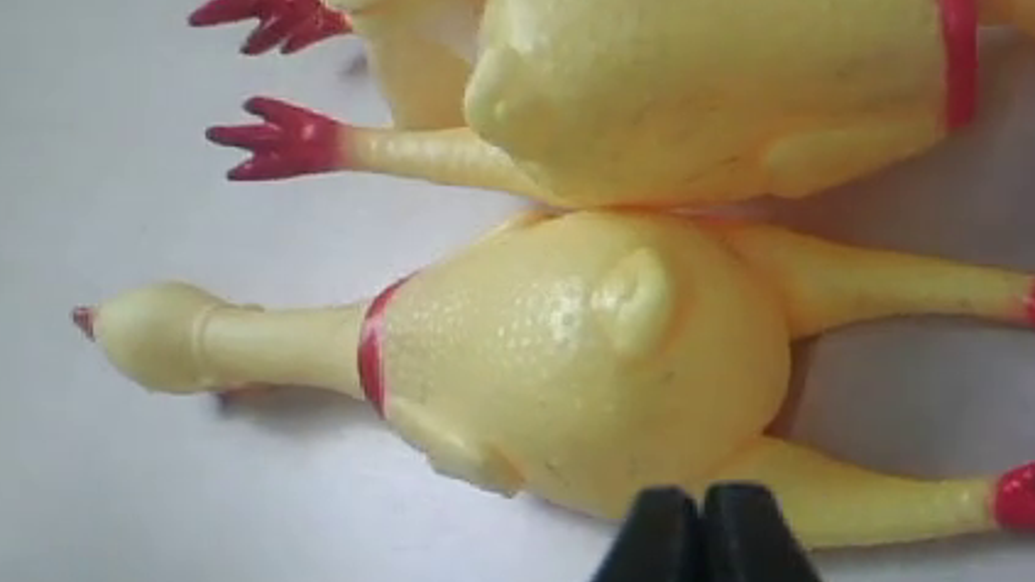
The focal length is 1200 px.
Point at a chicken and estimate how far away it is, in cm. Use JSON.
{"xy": [593, 358], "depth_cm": 28.4}
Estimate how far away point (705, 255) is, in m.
0.304
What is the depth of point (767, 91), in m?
0.283
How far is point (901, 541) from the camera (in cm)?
29.9
